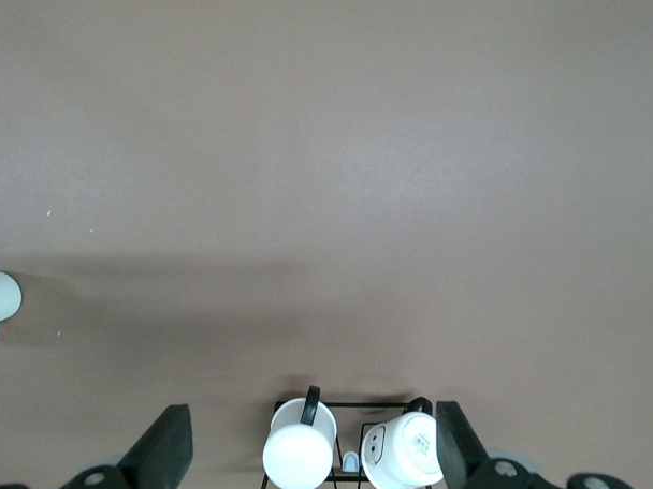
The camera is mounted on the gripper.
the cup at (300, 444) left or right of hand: left
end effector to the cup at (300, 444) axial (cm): 32.0
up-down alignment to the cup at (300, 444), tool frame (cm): down by 20.5
